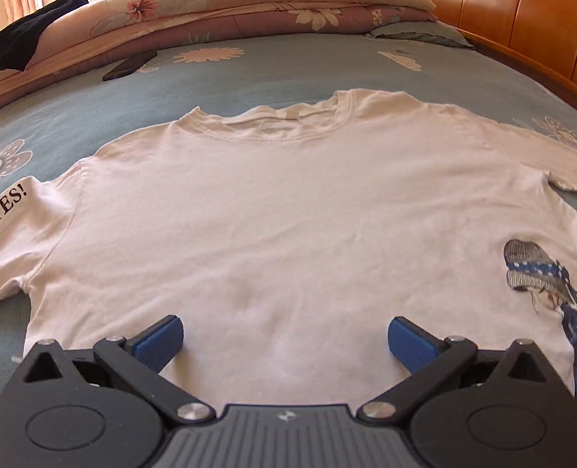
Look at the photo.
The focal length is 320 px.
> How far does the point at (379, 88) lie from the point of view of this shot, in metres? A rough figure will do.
0.41 metres
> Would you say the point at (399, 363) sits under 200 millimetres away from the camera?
yes
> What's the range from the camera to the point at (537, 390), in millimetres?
53 millimetres
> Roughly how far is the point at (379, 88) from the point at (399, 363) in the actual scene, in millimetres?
397 millimetres
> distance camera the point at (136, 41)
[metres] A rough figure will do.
0.64 metres
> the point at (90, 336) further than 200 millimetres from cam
no
